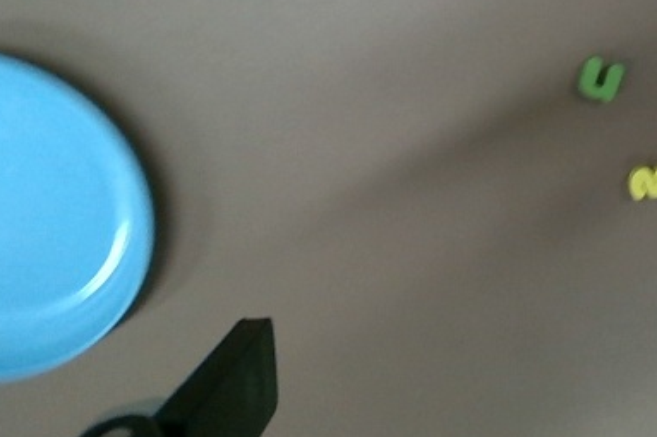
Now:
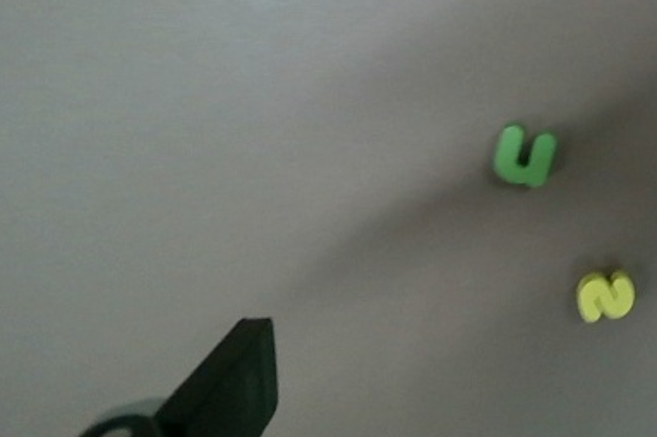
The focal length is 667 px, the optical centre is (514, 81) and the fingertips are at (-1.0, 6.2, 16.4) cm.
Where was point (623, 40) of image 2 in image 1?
out of view
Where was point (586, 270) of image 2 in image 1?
[637, 162]
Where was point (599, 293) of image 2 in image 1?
[644, 179]
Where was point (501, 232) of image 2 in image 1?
[579, 133]
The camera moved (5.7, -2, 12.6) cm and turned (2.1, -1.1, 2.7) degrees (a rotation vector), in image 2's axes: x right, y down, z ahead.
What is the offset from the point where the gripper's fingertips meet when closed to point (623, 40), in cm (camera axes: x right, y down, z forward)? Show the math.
Match in image 1: out of view, so can't triangulate
Depth ≈ 28.6 cm
Right of the camera = (x - centre x) * depth / focal length = (623 - 514) * 28.6 / 667 = 4.7 cm
Down from the camera = (y - centre y) * depth / focal length = (40 - 81) * 28.6 / 667 = -1.8 cm
From the fingertips = (right, down, depth) - fingertips = (4.7, -1.8, 28.6) - (-1.0, 6.2, 16.4) = (5.7, -8.0, 12.2) cm
If I closed now, would that point be between the fingertips? no
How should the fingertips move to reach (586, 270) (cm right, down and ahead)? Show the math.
Match in image 1: (637, 162)
Lens distortion: small
Without the rotation = (637, 162) rotated by (-2.1, 1.1, -2.7) degrees = (655, 181)
Parallax in y = 181 - 270 = -89 px
Pixels from centre = 181 - 81 = 100 px
Depth = (focal length * move down - pixels from centre * move ahead) / parallax = (667 * (-2) - 100 * 12.6) / (-89) = (-1334 - 1260) / (-89) = -2594 / (-89) = 29.1 cm
Right of the camera = (x - centre x) * depth / focal length = (586 - 514) * 29.1 / 667 = 3.1 cm
Down from the camera = (y - centre y) * depth / focal length = (270 - 81) * 29.1 / 667 = 8.2 cm
From the fingertips = (right, down, depth) - fingertips = (3.1, 8.2, 29.1) - (-1.0, 6.2, 16.4) = (4.1, 2.0, 12.7) cm
If I closed now, would that point be between the fingertips? no
